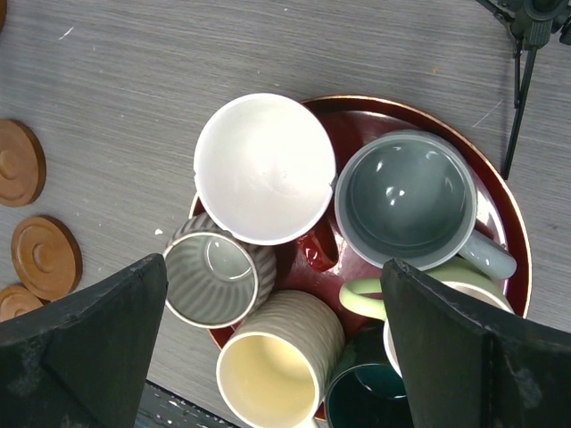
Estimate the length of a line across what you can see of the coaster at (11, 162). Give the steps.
Actual span ≈ 10.8 cm
Opposite edges: (10, 119), (10, 206)
Apparent span = 206 - 119 = 87 px
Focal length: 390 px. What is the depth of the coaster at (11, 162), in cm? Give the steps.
Distance from the camera = focal length · actual span / apparent span = 390 · 10.8 / 87 = 48.4 cm
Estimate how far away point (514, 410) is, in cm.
6.7
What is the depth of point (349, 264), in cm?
36.1
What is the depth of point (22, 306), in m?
0.52
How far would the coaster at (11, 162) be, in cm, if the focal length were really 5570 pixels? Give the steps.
Distance from the camera = focal length · actual span / apparent span = 5570 · 10.8 / 87 = 691.4 cm
